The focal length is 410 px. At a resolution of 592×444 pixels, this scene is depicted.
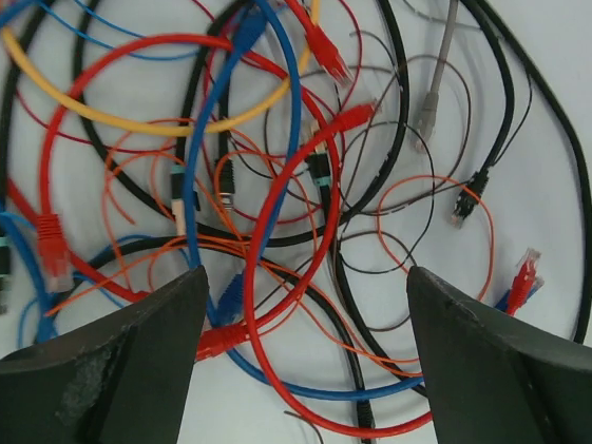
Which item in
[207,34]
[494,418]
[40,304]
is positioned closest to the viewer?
[494,418]

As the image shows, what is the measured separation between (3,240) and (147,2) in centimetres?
16.7

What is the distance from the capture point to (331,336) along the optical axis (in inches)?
10.95

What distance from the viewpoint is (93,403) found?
2.89 inches

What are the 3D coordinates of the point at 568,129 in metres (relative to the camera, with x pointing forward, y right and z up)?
(0.321, 0.218, 0.075)

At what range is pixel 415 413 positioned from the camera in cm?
29.2

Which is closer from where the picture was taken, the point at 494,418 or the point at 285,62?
the point at 494,418

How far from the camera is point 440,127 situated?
0.303 meters

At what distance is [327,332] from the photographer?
0.277 meters

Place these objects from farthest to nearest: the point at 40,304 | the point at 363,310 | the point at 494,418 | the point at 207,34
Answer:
the point at 363,310 > the point at 207,34 > the point at 40,304 > the point at 494,418

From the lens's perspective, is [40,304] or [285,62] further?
[285,62]

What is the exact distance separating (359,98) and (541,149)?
0.158m

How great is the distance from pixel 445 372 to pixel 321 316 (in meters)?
0.174

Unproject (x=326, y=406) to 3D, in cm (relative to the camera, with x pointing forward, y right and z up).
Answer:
(27.8, 2.1, -12.6)

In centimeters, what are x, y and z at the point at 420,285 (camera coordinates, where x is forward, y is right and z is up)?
(13.2, 4.0, -2.1)

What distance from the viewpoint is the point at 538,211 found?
320 millimetres

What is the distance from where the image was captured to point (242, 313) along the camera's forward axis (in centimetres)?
25.8

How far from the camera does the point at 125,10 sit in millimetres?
260

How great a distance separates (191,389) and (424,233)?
191mm

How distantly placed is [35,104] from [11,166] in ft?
0.127

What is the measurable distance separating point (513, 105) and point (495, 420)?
0.281 metres

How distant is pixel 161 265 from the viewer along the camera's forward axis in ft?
0.848

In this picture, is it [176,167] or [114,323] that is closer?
[114,323]
